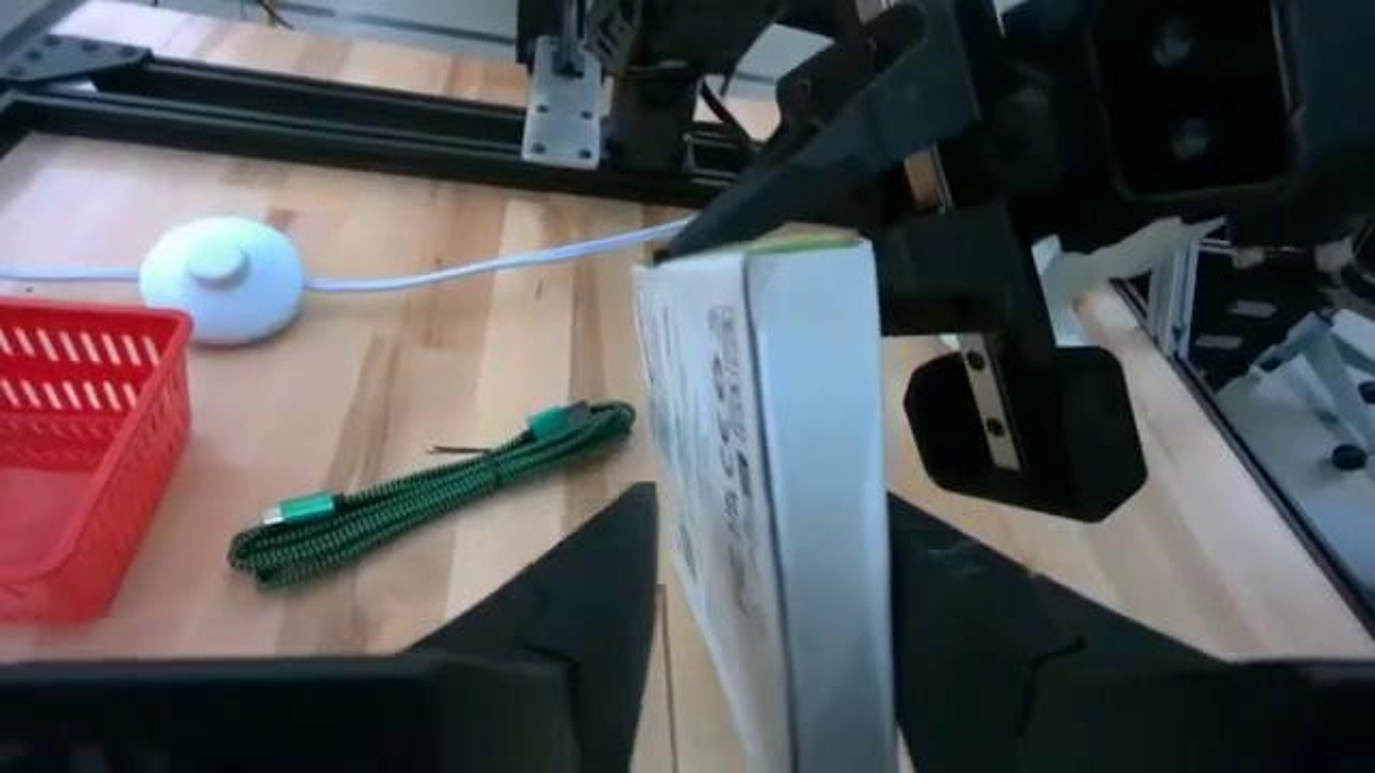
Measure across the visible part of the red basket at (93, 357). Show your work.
Real size ≈ 11.5 cm
Edges: (95, 305), (95, 617)
Apparent size = 617 - 305 = 312 px
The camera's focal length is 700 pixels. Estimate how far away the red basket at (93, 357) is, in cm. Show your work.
Depth = focal length × real size / apparent size = 700 × 11.5 / 312 = 25.8 cm
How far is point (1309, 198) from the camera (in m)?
0.129
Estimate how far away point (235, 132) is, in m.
0.415
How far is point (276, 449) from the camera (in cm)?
29.8
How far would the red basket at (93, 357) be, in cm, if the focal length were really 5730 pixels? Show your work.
Depth = focal length × real size / apparent size = 5730 × 11.5 / 312 = 211.2 cm
